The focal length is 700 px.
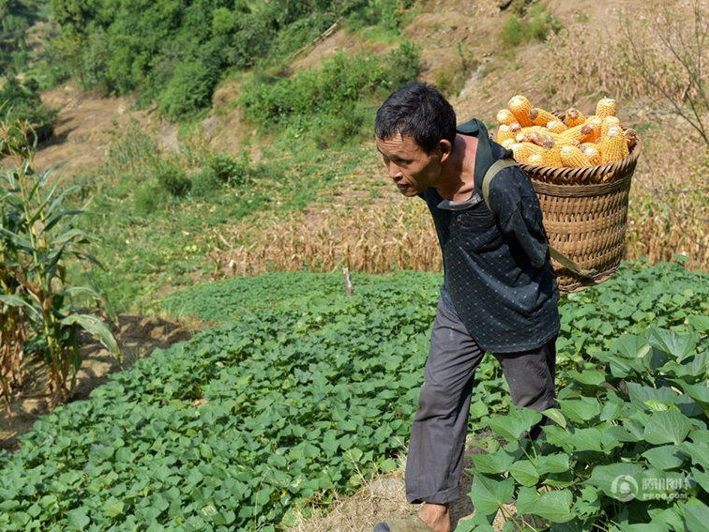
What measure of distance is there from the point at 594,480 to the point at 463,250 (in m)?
1.12

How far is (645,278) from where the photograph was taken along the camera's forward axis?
5756 mm

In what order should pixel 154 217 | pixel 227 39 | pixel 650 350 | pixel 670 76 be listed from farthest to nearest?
pixel 227 39 → pixel 154 217 → pixel 670 76 → pixel 650 350

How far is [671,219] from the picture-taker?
7209 mm

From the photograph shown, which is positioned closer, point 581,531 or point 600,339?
point 581,531

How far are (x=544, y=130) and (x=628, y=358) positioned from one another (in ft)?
4.00

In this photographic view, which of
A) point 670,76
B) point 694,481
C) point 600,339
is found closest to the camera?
point 694,481

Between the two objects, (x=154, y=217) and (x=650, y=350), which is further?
(x=154, y=217)

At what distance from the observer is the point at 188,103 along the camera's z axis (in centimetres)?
2361

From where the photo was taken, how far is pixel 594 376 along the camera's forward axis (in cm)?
242

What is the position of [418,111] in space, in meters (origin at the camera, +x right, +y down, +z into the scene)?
(0.22, -0.53, 2.39)

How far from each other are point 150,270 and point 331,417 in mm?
7791

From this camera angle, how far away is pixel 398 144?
2412 mm

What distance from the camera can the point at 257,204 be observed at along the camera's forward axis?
1332cm

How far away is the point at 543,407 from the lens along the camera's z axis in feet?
9.37

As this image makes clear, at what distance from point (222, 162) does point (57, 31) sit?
47932 mm

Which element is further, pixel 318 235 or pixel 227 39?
pixel 227 39

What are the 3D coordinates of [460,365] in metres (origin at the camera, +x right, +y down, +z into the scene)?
(0.44, 0.41, 2.91)

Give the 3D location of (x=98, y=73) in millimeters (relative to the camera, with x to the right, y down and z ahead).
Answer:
(-11721, -8790, 32211)

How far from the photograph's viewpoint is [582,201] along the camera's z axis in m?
2.93

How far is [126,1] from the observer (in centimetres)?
3227

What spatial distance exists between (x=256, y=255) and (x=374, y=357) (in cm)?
556

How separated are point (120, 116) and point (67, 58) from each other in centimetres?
962
